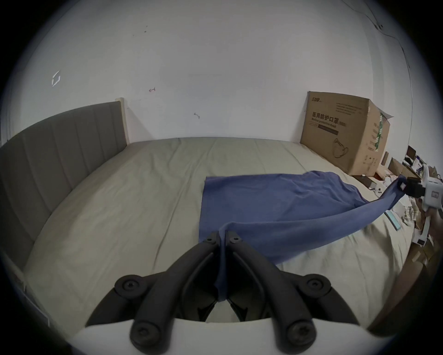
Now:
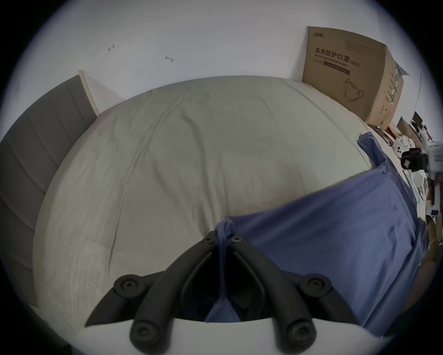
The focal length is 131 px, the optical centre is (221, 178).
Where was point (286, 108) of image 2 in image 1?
[278, 171]
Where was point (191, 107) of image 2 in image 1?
[214, 165]
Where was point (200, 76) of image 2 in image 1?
[218, 134]
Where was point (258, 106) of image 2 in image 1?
[259, 169]
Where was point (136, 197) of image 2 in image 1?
[184, 213]
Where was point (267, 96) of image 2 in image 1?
[266, 161]
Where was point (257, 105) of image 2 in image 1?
[258, 169]
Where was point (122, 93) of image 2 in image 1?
[154, 132]
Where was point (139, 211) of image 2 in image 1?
[186, 220]
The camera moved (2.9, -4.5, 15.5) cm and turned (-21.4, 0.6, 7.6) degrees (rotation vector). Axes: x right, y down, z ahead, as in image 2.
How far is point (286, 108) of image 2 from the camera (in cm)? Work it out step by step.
In image 1: (278, 171)
Lens distortion: too large to triangulate
Depth by eye ≈ 30.1 cm
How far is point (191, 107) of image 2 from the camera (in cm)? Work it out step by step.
In image 1: (214, 165)
Lens distortion: too large to triangulate
Depth by eye ≈ 31.6 cm
